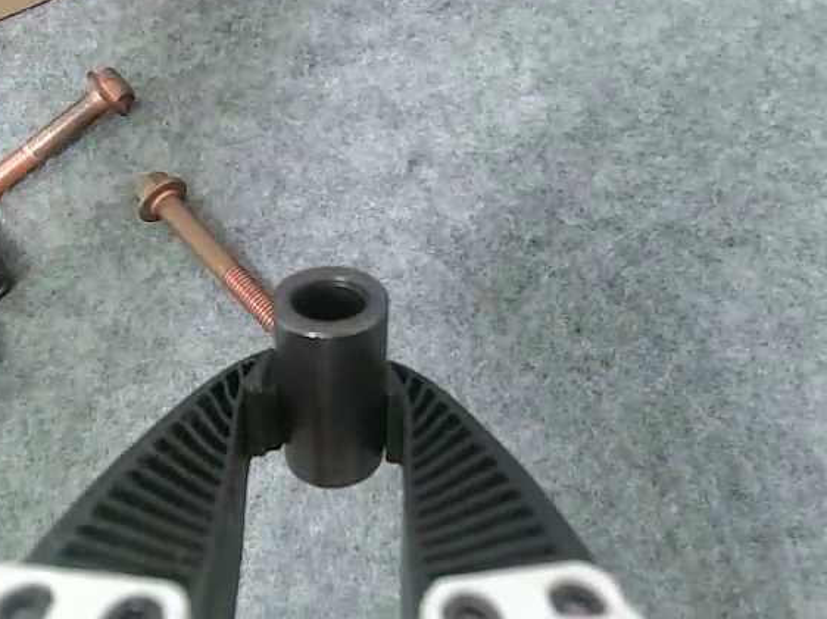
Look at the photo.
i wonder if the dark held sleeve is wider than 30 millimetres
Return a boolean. False
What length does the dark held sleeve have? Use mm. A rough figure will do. 41
